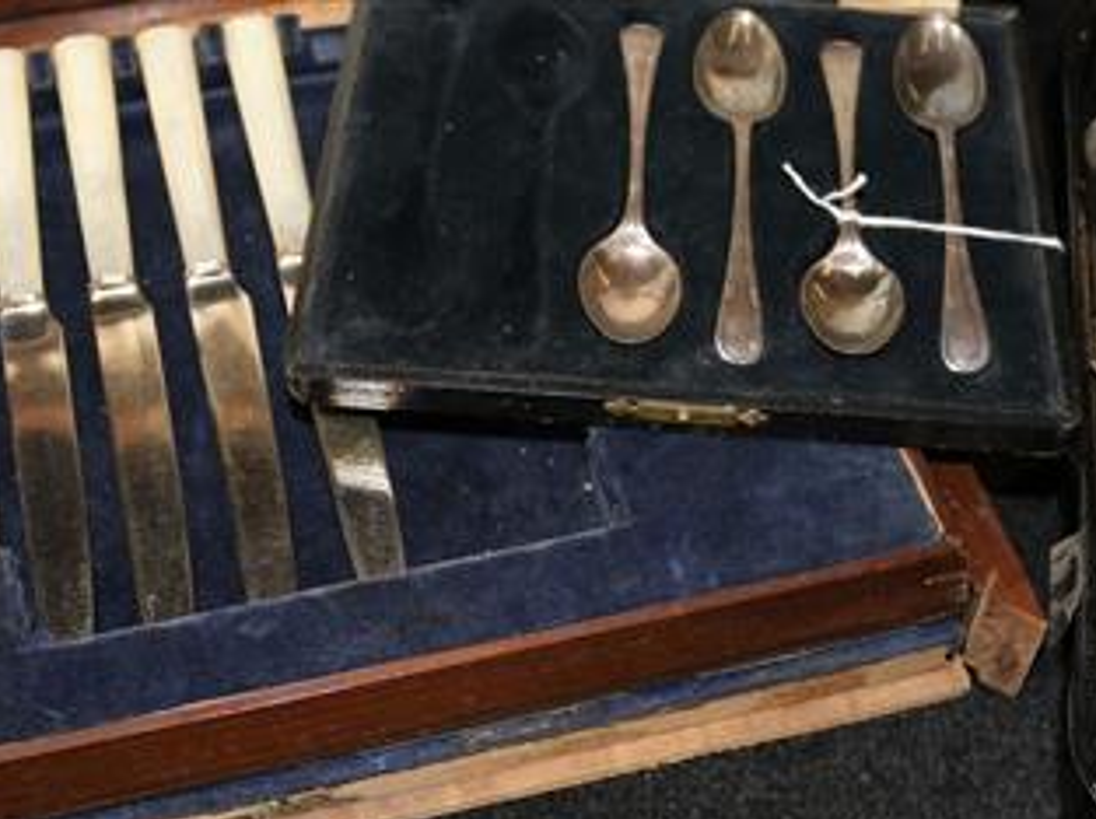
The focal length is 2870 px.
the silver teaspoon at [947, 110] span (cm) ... 12
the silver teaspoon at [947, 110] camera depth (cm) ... 93
